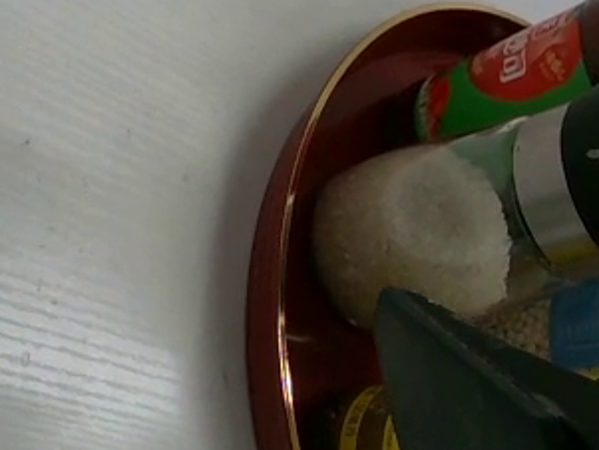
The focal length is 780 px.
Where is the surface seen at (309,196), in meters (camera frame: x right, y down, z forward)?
(0.003, -0.010, 0.276)

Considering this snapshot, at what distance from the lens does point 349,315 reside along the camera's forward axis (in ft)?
0.880

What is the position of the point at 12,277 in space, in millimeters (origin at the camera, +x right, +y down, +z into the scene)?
(-77, 14, 200)

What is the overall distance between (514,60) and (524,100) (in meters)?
0.015

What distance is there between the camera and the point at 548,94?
0.864ft

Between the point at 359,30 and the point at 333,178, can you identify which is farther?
the point at 359,30

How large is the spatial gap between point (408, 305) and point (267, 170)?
0.473 ft

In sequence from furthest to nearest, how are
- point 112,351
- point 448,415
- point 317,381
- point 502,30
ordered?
point 502,30
point 317,381
point 112,351
point 448,415

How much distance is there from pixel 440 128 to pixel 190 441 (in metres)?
0.145

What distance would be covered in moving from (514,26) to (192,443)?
9.37 inches

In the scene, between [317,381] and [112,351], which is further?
[317,381]

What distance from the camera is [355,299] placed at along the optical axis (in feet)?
0.858

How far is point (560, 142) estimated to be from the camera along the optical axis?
0.210 m

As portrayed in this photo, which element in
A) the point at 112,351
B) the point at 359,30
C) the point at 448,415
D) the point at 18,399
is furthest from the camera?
the point at 359,30

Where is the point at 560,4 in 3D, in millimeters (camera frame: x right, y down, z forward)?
(141, -122, 454)

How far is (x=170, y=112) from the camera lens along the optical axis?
0.820 feet

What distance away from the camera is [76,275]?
0.699 ft

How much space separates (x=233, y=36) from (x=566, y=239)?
13.3 centimetres

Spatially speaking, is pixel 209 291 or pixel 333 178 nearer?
pixel 209 291

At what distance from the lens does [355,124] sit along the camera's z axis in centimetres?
30.2

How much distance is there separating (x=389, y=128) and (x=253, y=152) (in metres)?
0.068

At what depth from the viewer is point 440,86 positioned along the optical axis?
297 mm

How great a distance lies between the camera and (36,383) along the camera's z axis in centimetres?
19.8
